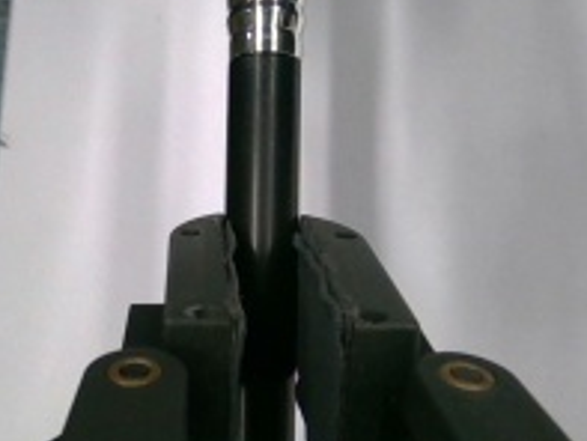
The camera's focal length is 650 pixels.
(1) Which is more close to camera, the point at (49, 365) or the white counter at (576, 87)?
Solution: point at (49, 365)
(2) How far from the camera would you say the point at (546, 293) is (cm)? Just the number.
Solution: 17.6
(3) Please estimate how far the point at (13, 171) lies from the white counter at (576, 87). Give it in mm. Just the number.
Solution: 158
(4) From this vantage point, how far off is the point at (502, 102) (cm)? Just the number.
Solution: 18.9
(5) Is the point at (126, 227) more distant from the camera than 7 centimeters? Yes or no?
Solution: yes
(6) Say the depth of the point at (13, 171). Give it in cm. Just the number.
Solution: 17.2
